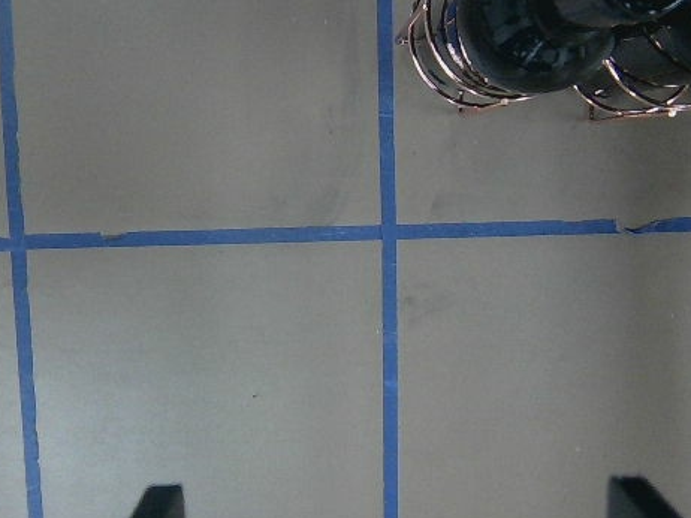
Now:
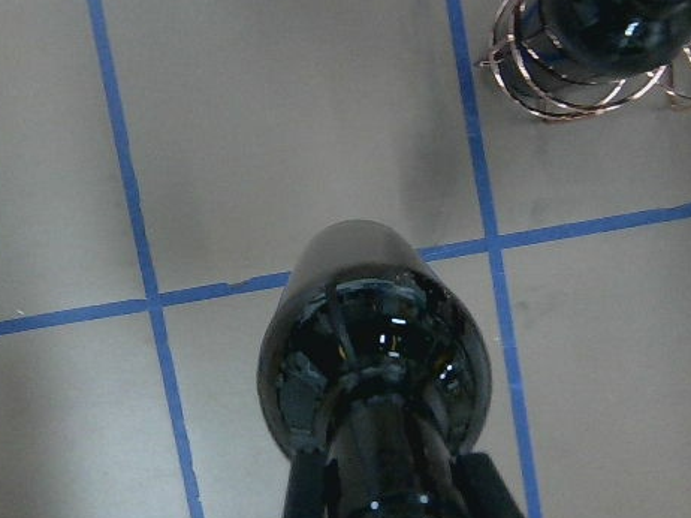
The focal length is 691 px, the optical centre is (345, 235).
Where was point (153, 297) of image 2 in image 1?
[17, 237]
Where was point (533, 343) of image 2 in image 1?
[415, 341]
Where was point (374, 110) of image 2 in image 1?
[284, 72]
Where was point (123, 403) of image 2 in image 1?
out of view
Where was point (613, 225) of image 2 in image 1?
[513, 231]
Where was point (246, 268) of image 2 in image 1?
[123, 220]
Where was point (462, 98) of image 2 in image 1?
[378, 75]
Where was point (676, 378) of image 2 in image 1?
[554, 396]
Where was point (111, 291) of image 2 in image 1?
out of view
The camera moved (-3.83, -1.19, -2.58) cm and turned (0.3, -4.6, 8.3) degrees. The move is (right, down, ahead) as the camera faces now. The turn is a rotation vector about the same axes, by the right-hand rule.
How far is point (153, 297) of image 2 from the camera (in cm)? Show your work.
Match in image 1: (17, 237)
Lens distortion: small
Without the rotation = (17, 237) rotated by (-0.3, 4.6, -8.3) degrees = (86, 282)
Shift in x = 86 - 153 = -67 px
Pixels from centre = 86 - 345 = -259 px
Depth = (focal length * move right - pixels from centre * move ahead) / shift = (691 * (-3.83) - (-259) * (-2.58)) / (-67) = (-2646.53 - 668.22) / (-67) = -3314.75 / (-67) = 49.5 cm
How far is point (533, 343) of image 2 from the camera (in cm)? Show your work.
Match in image 1: (415, 341)
Lens distortion: small
Without the rotation = (415, 341) rotated by (-0.3, 4.6, -8.3) degrees = (487, 331)
Shift in x = 487 - 533 = -46 px
Pixels from centre = 487 - 345 = 142 px
Depth = (focal length * move right - pixels from centre * move ahead) / shift = (691 * (-3.83) - 142 * (-2.58)) / (-46) = (-2646.53 - (-366.36)) / (-46) = -2280.17 / (-46) = 49.6 cm
